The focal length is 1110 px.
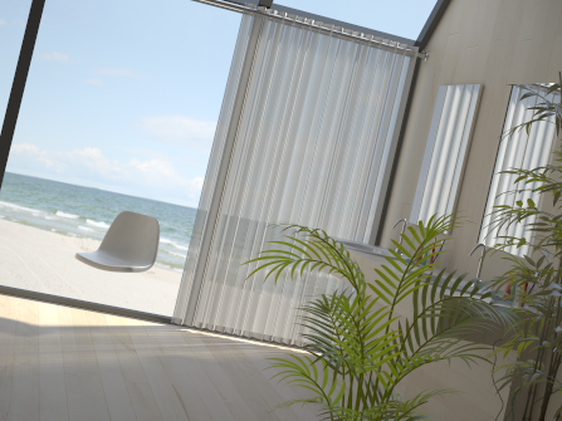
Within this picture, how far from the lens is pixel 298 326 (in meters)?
7.30

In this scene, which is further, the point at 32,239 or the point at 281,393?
the point at 32,239

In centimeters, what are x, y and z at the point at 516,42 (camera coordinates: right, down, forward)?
(126, -91, 590)

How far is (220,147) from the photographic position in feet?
23.0

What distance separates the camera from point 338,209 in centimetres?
724

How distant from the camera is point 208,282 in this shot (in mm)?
7100

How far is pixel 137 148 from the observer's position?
17.2 m

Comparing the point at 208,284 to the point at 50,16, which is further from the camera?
the point at 50,16

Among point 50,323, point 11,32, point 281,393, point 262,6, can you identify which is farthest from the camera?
point 11,32

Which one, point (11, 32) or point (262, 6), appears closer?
point (262, 6)

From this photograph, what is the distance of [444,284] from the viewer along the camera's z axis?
3612mm

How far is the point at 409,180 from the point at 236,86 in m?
1.25

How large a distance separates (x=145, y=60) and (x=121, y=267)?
11116mm

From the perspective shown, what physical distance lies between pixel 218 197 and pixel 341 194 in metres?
0.81

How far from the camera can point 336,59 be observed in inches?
282

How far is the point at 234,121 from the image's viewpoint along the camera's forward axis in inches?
278

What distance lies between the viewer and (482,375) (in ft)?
17.0

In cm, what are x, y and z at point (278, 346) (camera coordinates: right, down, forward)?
(-1, 87, 729)

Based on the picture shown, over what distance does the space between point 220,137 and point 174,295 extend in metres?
10.6

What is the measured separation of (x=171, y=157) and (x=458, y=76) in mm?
10973

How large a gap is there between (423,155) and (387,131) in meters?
0.38

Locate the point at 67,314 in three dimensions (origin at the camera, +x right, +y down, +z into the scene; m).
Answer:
(-1.27, 0.61, 6.72)

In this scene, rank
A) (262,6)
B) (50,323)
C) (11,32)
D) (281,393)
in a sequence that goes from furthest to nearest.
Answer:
(11,32), (262,6), (50,323), (281,393)
